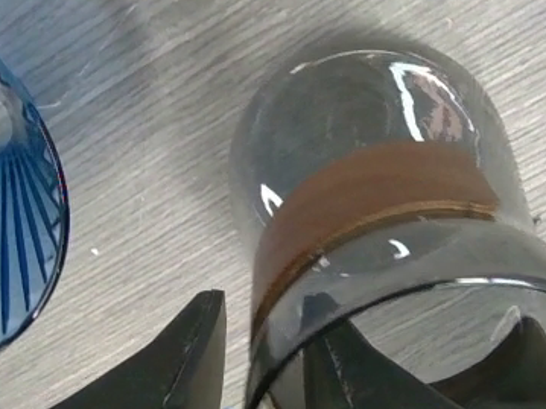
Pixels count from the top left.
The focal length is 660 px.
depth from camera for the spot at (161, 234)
0.234 meters
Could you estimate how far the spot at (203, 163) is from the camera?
0.226 meters
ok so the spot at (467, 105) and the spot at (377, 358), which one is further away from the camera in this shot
the spot at (467, 105)
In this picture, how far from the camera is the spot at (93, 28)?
0.209 meters
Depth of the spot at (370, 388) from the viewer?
0.089 meters
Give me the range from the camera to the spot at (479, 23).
0.212 meters
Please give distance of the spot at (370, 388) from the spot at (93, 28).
0.160 meters
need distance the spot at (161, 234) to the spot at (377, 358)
0.144 meters
